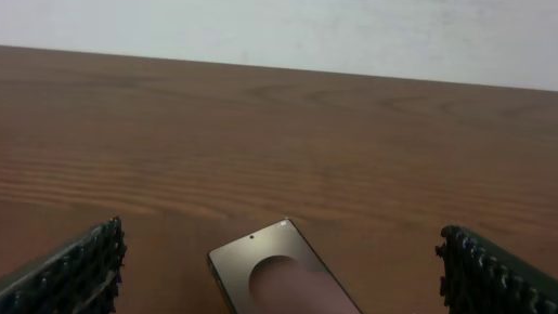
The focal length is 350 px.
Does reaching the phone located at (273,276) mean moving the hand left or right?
Should be left.
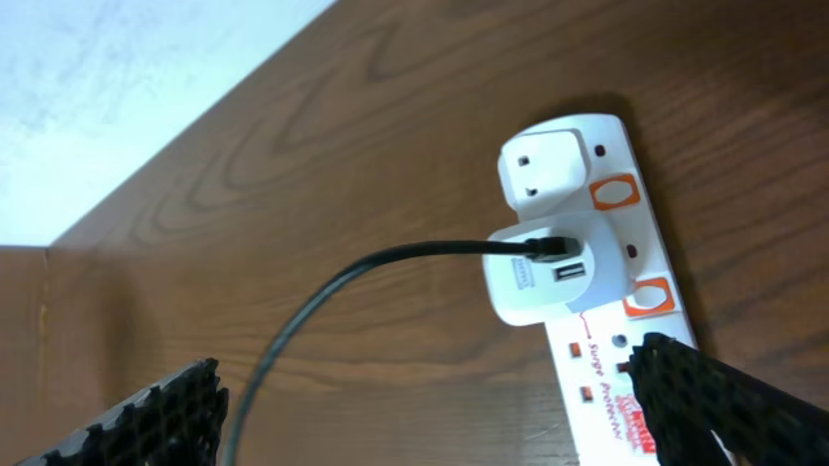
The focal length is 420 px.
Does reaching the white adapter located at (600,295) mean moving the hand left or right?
Should be right.
